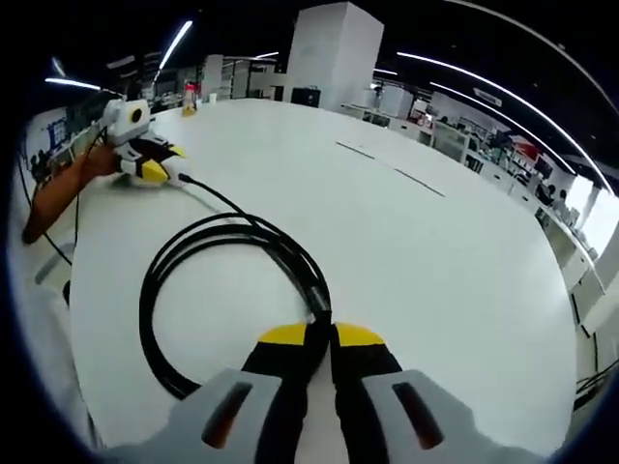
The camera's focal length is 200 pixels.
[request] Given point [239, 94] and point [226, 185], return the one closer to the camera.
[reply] Point [226, 185].
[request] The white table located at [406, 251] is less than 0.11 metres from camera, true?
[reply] No.
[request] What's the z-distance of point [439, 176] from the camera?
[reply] 0.468 metres.
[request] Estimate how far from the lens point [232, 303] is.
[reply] 0.134 metres.
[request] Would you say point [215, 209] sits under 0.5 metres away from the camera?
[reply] Yes.
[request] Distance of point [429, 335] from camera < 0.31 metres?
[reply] Yes.
